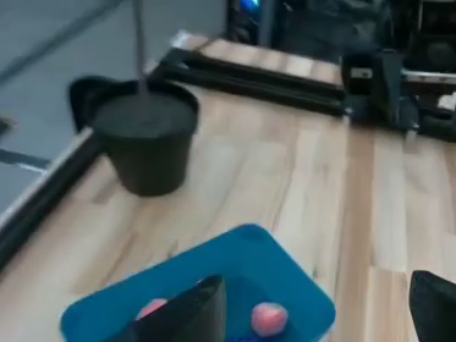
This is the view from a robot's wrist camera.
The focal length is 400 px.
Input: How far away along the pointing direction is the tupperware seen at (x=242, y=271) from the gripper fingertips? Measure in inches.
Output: 10.7 inches.
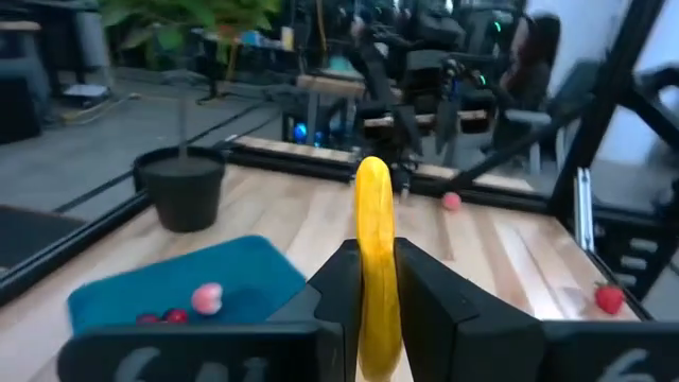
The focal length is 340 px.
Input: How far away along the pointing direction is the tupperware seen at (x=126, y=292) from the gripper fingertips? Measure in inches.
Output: 6.8 inches.
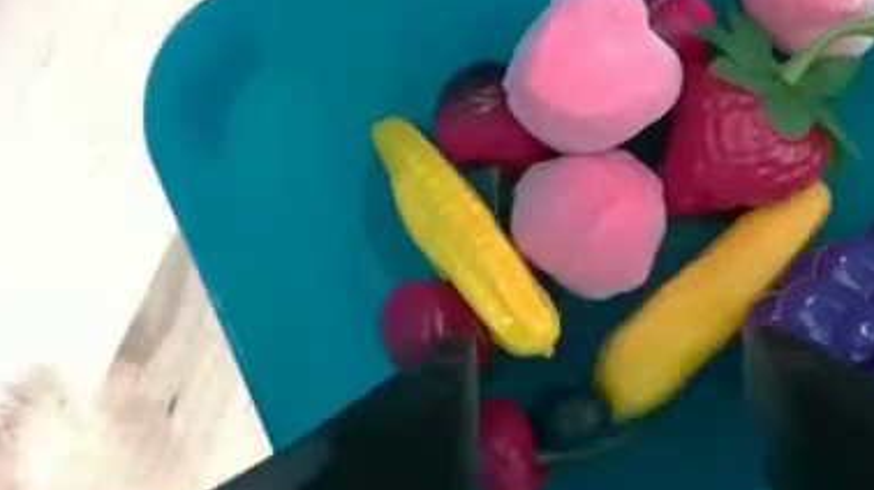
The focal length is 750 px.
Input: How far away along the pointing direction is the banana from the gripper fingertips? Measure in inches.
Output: 1.4 inches.
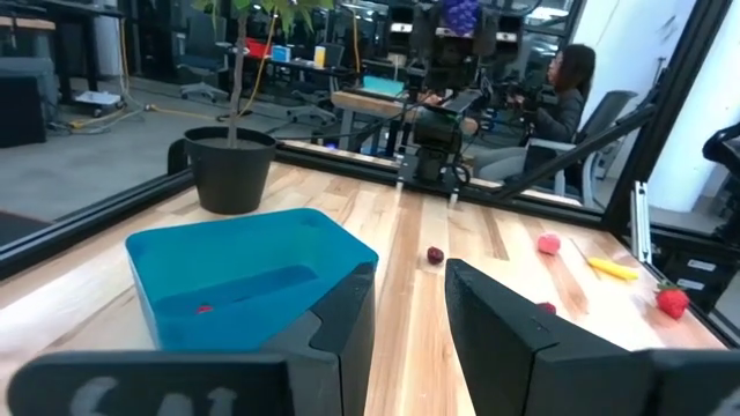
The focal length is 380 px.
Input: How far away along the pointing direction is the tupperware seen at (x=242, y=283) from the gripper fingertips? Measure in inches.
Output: 9.3 inches.
